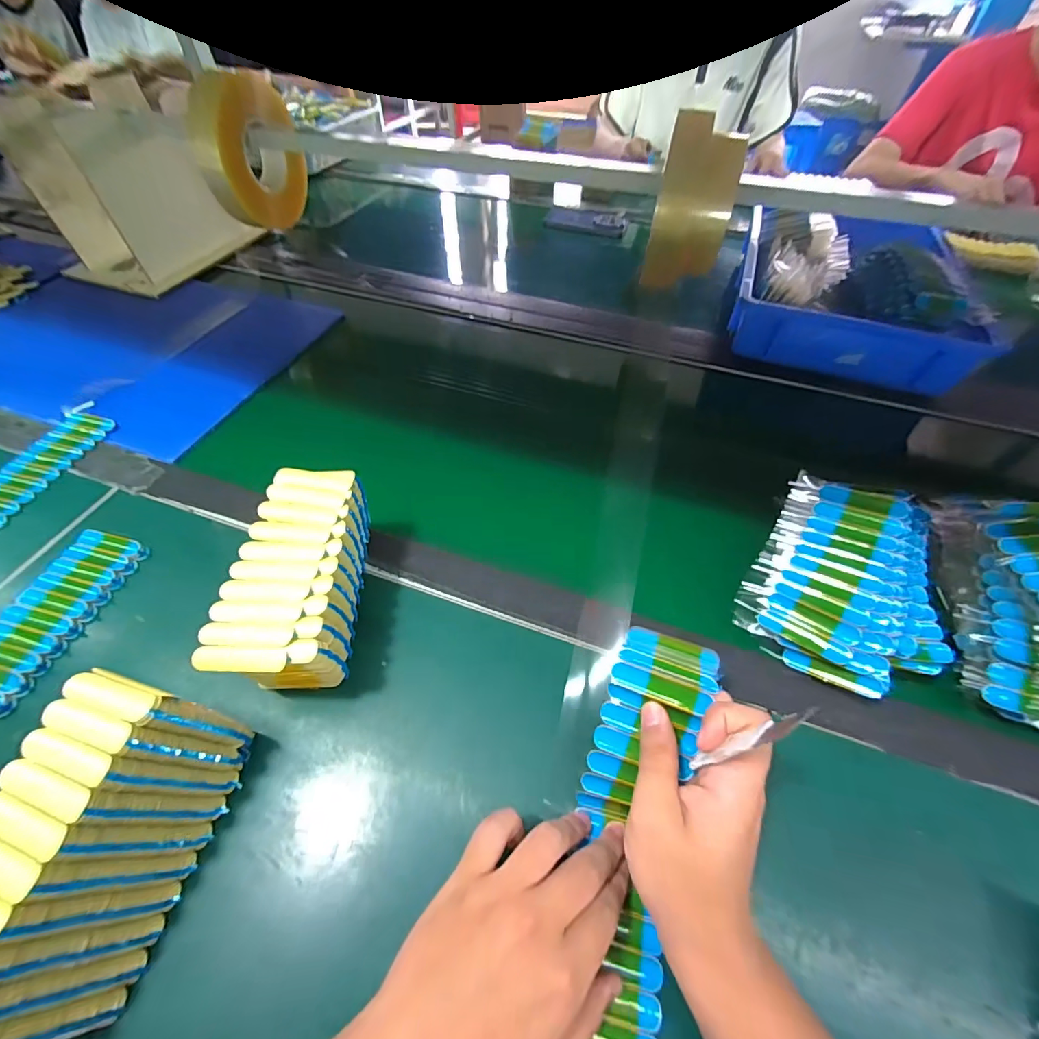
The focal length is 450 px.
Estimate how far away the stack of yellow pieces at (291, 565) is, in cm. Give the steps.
Edge pixels: (283, 467), (283, 690)
Real size ~ 17.4 cm
Apparent size = 690 - 467 = 223 px
Distance from the camera = focal length * real size / apparent size = 450 * 17.4 / 223 = 35.1 cm
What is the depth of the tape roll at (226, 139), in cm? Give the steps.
Edge pixels: (219, 69), (274, 231)
Real size ~ 23.6 cm
Apparent size = sqrt((274 - 219)**2 + (231 - 69)**2) = 171 px
Distance from the camera = focal length * real size / apparent size = 450 * 23.6 / 171 = 62.1 cm
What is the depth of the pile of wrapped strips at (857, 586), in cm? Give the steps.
Edge pixels: (843, 483), (844, 690)
Real size ~ 16.8 cm
Apparent size = sqrt((844 - 843)**2 + (690 - 483)**2) = 207 px
Distance from the camera = focal length * real size / apparent size = 450 * 16.8 / 207 = 36.5 cm
